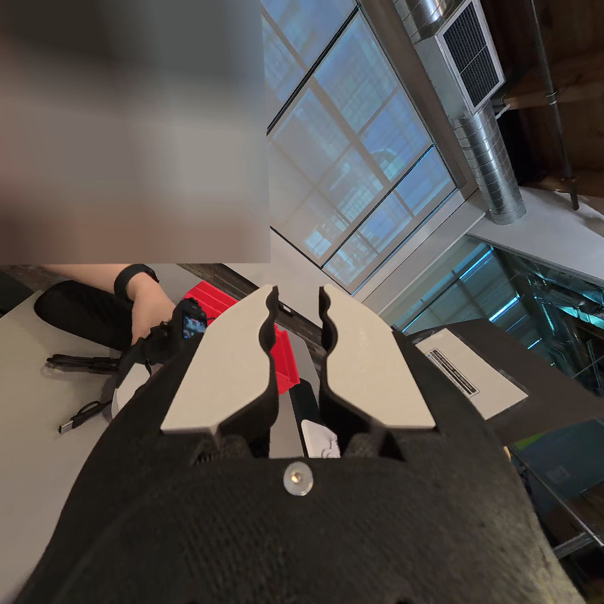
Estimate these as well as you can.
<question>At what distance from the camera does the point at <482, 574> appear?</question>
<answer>Depth: 0.039m.</answer>
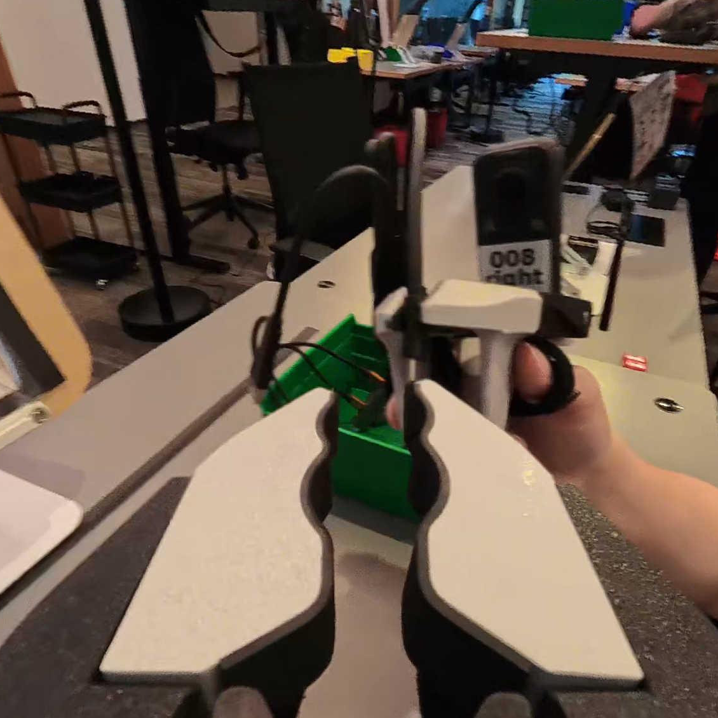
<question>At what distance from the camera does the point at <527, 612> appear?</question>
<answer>Depth: 0.065m.</answer>
